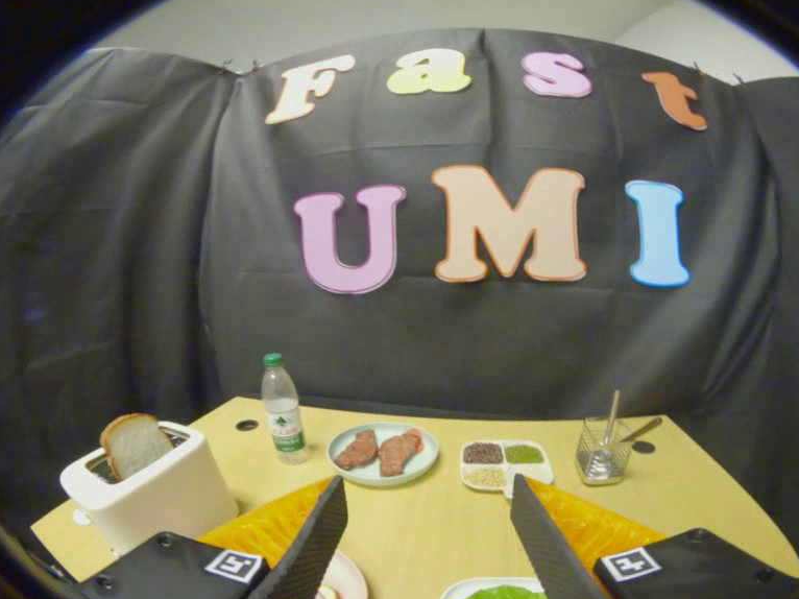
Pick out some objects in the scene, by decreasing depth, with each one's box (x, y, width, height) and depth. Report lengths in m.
- colorful foam letter: [294, 185, 112, 109], 0.821 m
- colorful foam letter: [431, 165, 155, 118], 0.753 m
- colorful foam letter: [626, 181, 65, 105], 0.737 m
- cooked meat steak: [335, 429, 43, 41], 0.595 m
- cooked meat steak: [379, 429, 43, 48], 0.585 m
- white round plate: [328, 423, 111, 63], 0.559 m
- clear plastic bottle: [261, 353, 46, 111], 0.520 m
- clear glass cup: [576, 417, 56, 68], 0.503 m

